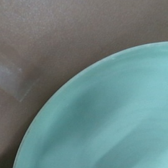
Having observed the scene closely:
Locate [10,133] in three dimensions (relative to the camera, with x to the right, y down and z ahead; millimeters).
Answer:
(-44, 30, 140)

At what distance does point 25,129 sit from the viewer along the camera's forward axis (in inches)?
5.57

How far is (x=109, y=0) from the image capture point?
140 millimetres

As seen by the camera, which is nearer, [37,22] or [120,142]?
[37,22]

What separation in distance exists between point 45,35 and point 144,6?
5.8 centimetres

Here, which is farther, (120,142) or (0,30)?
(120,142)

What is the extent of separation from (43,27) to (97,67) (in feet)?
0.125

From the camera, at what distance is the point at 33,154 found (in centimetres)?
14.3

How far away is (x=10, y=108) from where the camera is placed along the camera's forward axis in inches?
5.42

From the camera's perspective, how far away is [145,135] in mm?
159

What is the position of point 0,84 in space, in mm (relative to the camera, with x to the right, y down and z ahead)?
(-48, 0, 135)

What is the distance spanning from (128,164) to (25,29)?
10.6 centimetres

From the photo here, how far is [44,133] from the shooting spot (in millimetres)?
143

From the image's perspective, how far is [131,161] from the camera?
0.159 meters

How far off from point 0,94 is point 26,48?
0.030 metres

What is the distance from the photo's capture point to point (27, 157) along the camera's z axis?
5.55 inches
